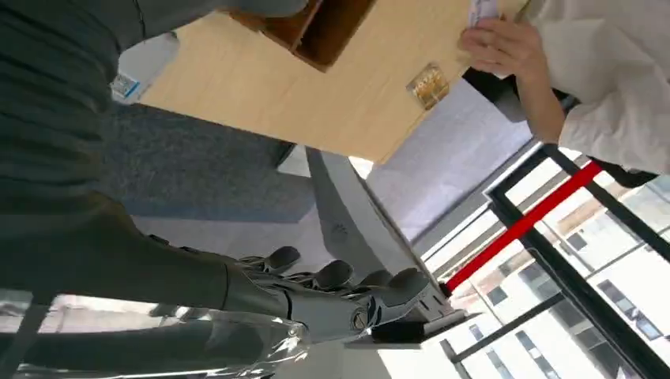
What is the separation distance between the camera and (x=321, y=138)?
567 millimetres

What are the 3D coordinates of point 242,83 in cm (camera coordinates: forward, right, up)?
(41.8, -11.5, 13.4)

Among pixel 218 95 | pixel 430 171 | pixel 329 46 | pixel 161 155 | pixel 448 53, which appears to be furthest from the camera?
pixel 430 171

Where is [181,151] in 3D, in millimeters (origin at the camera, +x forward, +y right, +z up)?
(1405, -638, 169)

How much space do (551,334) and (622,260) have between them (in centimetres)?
92.2

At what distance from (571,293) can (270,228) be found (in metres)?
2.65

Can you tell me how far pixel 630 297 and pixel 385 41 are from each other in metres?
3.62

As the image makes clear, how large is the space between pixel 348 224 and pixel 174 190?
0.81m

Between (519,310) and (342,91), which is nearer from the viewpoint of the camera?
(342,91)

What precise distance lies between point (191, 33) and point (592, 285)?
147.05 inches

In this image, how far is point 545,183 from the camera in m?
3.33

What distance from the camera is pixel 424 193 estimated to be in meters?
2.97

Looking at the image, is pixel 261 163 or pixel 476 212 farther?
pixel 476 212

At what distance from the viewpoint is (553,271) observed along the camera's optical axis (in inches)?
119.32

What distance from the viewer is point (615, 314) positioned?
2772 mm

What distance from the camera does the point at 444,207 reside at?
3495mm

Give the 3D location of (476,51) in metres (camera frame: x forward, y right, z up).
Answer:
(0.561, 0.231, 0.232)

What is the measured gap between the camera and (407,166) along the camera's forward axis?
8.088 ft

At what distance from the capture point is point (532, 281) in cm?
339.9

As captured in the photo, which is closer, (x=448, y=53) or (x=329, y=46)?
(x=329, y=46)

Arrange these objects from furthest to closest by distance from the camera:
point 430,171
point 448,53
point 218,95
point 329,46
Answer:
1. point 430,171
2. point 448,53
3. point 218,95
4. point 329,46

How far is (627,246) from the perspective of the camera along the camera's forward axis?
294.1 centimetres

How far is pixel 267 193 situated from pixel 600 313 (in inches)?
114.62
